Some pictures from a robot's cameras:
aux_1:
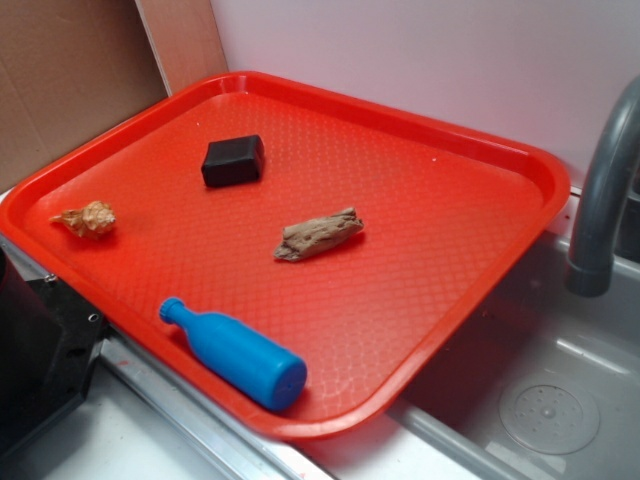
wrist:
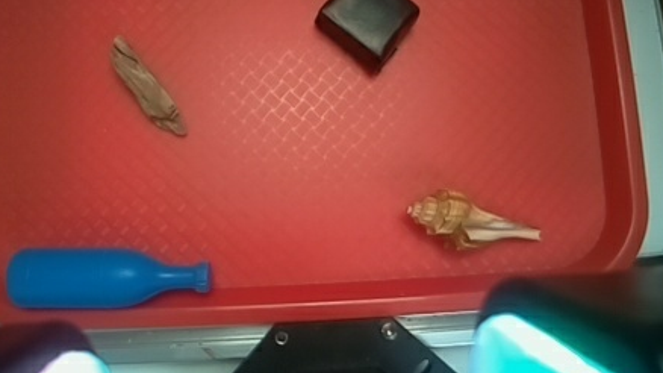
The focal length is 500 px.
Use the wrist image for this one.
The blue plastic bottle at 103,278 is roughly 0.033 metres across.
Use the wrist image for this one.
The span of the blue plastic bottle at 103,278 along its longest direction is 0.117 metres.
